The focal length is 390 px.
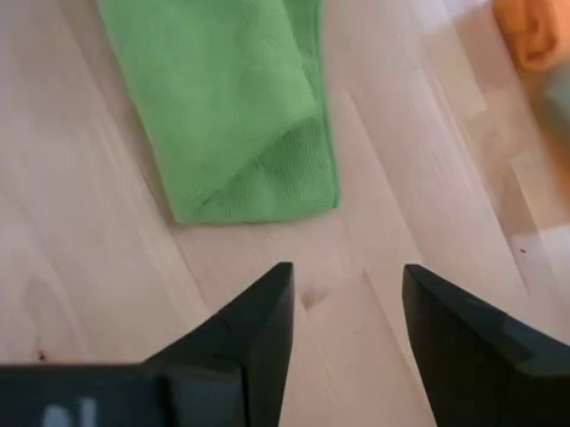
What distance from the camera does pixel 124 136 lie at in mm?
191

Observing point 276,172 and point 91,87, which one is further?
point 276,172

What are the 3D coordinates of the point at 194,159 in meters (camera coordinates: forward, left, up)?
(0.190, 0.042, 0.026)

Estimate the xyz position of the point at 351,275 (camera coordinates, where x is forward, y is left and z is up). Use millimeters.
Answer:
(235, -40, -37)

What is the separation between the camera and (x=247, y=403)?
0.206 ft

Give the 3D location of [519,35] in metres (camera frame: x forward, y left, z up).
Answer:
(0.341, -0.215, 0.163)

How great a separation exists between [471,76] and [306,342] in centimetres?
26.2

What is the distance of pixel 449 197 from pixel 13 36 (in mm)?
269

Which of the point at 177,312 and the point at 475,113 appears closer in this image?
the point at 177,312

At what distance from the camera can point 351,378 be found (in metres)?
0.223

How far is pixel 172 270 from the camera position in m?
0.191

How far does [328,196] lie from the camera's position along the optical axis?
0.757 feet

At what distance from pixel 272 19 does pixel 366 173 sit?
10.6 centimetres

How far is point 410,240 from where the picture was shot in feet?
0.855

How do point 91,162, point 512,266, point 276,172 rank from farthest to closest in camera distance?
point 512,266 > point 276,172 > point 91,162

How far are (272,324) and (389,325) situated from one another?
185 millimetres

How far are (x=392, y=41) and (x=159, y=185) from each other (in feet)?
0.661

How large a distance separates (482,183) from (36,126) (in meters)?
0.294

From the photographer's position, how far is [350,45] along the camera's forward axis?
0.266 metres

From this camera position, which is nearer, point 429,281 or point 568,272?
point 429,281

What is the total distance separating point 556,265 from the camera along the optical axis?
1.099 feet

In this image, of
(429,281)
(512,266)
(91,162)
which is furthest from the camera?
(512,266)

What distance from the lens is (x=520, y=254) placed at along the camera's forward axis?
313 mm
